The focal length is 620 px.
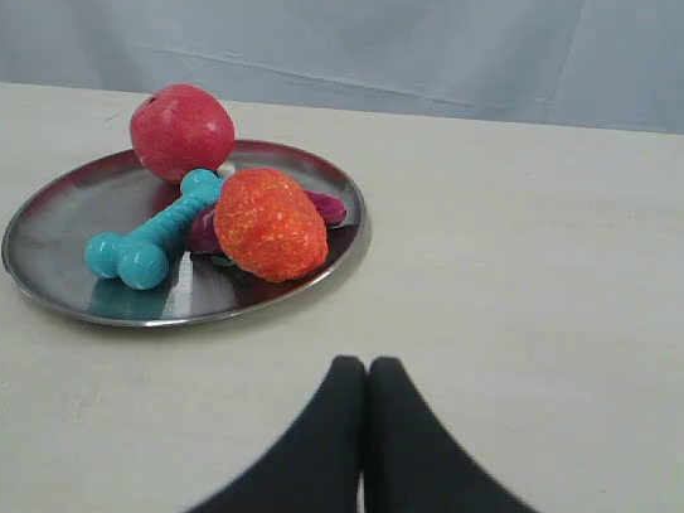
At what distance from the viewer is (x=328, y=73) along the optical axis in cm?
110.0

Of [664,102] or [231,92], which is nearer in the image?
[664,102]

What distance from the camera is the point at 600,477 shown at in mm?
307

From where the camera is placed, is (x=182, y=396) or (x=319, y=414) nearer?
(x=319, y=414)

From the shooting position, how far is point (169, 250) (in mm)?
448

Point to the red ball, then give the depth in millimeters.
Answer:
[180,131], 506 millimeters

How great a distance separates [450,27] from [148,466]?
2.936 ft

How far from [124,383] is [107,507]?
7.8 cm

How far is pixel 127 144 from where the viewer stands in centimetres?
61.7

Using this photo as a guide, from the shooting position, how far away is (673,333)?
1.287 ft

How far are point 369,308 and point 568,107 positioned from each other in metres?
0.778

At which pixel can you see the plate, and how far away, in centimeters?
(45, 227), 47.5 centimeters

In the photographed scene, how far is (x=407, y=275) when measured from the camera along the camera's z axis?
0.440m

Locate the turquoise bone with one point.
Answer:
[154,236]

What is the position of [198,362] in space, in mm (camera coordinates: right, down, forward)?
(-85, 62, 371)

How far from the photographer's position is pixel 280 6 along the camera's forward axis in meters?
1.043

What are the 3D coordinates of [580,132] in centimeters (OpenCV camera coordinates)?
(24.9, -12.9, 64.7)

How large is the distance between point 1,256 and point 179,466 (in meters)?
0.216

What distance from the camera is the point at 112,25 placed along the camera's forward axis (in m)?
1.104

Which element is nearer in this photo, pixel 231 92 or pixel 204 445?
pixel 204 445
